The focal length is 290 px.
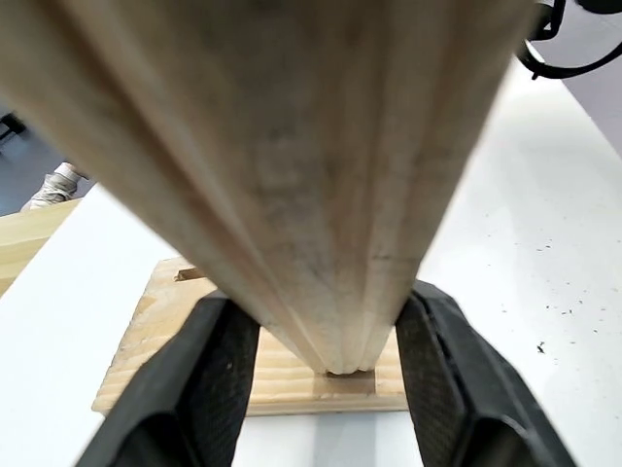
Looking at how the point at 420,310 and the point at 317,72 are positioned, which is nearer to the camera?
the point at 317,72

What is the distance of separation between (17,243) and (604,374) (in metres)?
0.617

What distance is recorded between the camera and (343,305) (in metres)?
0.070

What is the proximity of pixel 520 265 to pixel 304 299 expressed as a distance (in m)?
0.199

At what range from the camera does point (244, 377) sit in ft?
0.241

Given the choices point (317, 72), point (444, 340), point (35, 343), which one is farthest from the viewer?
point (35, 343)

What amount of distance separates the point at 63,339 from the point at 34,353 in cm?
3.0

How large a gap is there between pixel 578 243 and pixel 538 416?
0.211 meters

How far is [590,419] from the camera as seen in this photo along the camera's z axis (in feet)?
0.478

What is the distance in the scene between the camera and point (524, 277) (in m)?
0.200

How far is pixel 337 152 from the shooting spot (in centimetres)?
4.3

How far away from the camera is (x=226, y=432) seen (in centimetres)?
6.7

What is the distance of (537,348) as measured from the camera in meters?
0.173

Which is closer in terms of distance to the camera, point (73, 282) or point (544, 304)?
point (544, 304)

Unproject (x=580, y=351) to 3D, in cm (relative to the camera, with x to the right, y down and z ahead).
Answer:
(14.7, 5.4, 16.5)

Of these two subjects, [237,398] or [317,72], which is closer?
[317,72]

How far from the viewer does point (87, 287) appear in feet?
1.003

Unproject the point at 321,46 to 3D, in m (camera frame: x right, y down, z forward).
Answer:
(0.000, -0.025, 0.035)

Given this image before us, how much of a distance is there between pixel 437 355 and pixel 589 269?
20.3 cm

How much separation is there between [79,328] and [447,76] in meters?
0.351

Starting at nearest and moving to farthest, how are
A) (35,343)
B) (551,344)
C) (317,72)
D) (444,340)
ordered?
(317,72) → (444,340) → (551,344) → (35,343)

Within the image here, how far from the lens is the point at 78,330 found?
274 mm

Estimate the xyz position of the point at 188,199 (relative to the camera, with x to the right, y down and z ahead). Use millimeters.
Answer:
(-22, -9, 48)
